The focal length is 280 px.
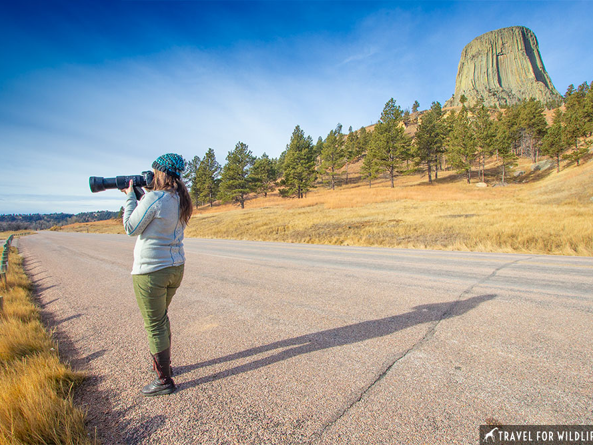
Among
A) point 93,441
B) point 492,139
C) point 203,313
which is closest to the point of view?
point 93,441

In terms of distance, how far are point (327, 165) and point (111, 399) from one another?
177 ft

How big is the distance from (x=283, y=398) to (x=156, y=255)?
1.64 metres

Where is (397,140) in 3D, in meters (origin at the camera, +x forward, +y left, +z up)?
(44.47, -16.04, 13.01)

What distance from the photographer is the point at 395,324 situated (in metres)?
3.67

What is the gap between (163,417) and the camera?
7.25 feet

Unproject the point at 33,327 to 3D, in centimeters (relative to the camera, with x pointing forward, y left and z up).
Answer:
(395, 373, -148)

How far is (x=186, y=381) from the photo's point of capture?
2682mm

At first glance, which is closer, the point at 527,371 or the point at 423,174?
the point at 527,371

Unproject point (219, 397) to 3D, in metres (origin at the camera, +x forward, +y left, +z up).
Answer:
(2.44, 0.67, -1.52)

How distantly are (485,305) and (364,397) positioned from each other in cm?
303

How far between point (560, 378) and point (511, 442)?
105 centimetres

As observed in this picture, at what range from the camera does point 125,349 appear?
3.39m

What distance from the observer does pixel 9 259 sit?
548 inches

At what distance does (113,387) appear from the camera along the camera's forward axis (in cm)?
263

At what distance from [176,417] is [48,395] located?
1.09m

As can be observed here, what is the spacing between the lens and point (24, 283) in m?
7.52

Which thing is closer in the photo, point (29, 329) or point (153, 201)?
point (153, 201)

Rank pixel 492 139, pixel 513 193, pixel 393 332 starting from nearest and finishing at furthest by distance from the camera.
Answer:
pixel 393 332
pixel 513 193
pixel 492 139

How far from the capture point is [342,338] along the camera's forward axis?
336cm

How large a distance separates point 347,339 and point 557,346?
2.18 meters

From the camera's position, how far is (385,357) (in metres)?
2.90
